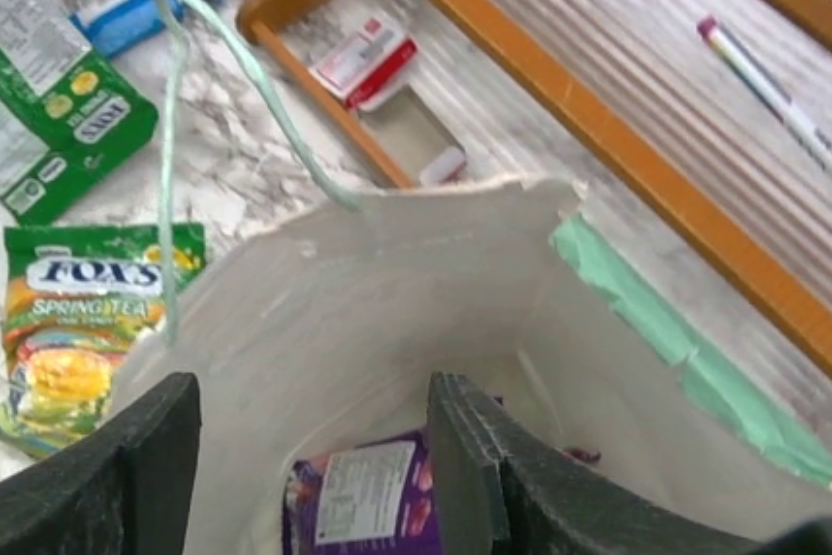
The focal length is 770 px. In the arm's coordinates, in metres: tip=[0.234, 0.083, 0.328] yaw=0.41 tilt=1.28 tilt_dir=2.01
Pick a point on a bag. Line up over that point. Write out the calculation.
Bag: at (317, 332)
Going straight down, the gripper lands at: (367, 521)
Gap right in the picture ≈ -0.015 m
Gap up in the picture ≈ 0.061 m
Picture right, in the arm's axes = (cos(yaw), sin(yaw)) = (cos(0.41), sin(0.41)) = (0.917, 0.399)
Picture up, in the arm's axes = (-sin(yaw), cos(yaw)) = (-0.399, 0.917)
Move = gap right · picture right + gap up · picture up = -0.015 · (0.917, 0.399) + 0.061 · (-0.399, 0.917) = (-0.038, 0.050) m
Goal = tip + move = (0.234, 0.083) + (-0.038, 0.050) = (0.196, 0.133) m
Length of the move = √((-0.038)² + 0.050²) = 0.063 m
Lined up before moving (within 0.02 m)? 0.063 ≥ 0.02, so no
